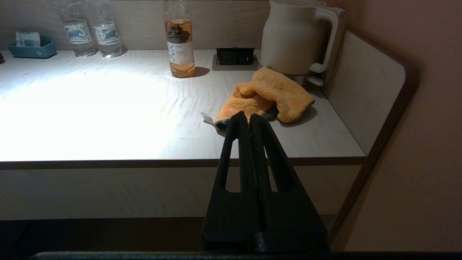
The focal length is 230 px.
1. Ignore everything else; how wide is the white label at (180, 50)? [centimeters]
5.9 cm or so.
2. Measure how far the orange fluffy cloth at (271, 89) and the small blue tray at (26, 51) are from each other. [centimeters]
75.6 cm
